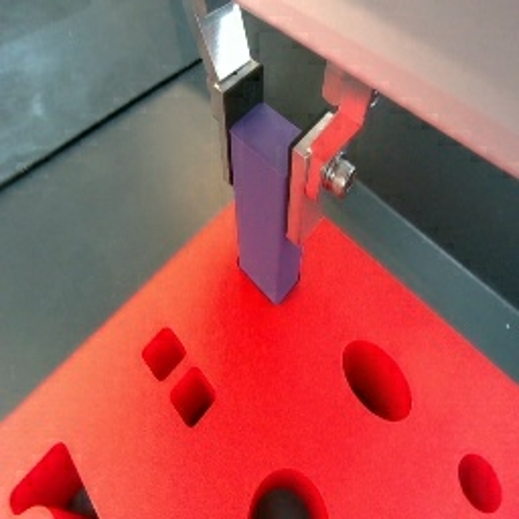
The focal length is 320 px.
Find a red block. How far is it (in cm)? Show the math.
Location: (203, 398)
Opposite edges: (65, 363), (489, 363)
Span in the image = 489 - 65 = 424 px
True span: about 22.2 cm
Depth = focal length * true span / span in the image = 320 * 22.2 / 424 = 16.8 cm
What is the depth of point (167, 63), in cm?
35.7
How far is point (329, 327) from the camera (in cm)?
17.3
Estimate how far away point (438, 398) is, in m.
0.156
